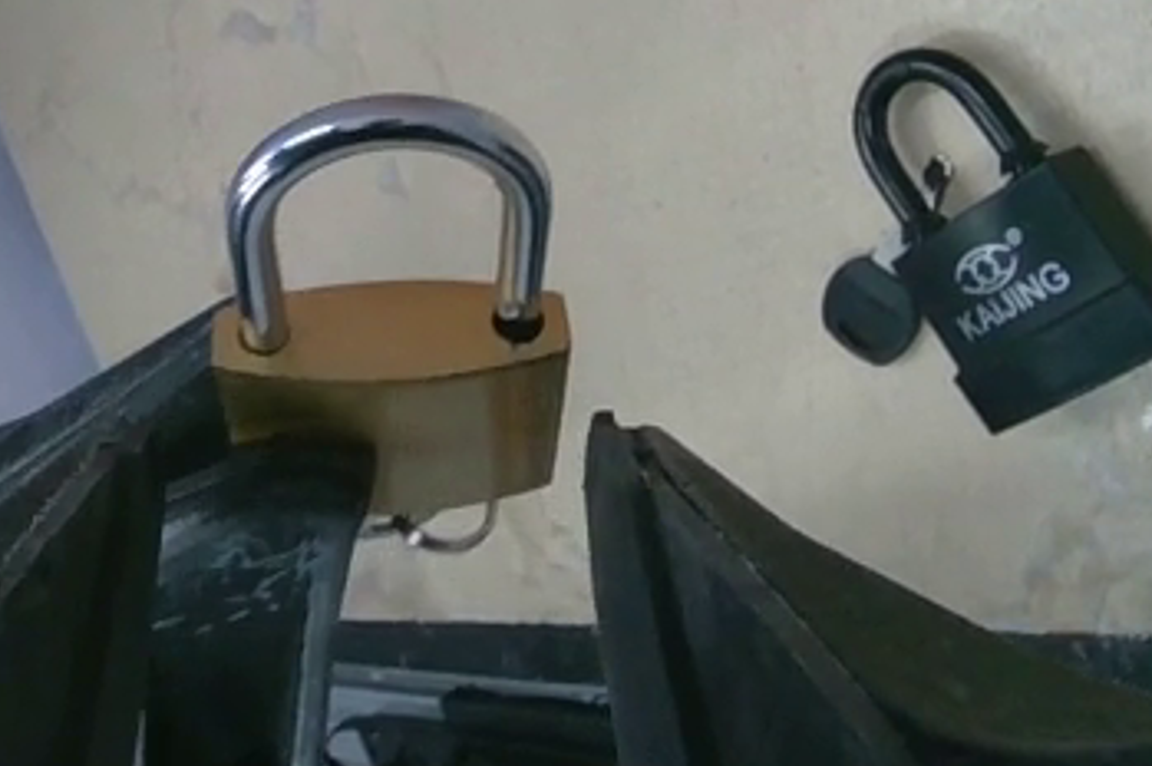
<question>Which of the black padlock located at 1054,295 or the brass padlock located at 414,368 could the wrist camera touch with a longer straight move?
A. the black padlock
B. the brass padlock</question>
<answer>A. the black padlock</answer>
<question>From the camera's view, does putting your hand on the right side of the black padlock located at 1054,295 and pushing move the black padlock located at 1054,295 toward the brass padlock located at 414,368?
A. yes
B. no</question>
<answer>A. yes</answer>
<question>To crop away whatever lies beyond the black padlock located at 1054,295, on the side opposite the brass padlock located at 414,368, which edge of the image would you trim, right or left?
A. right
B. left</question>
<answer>A. right</answer>
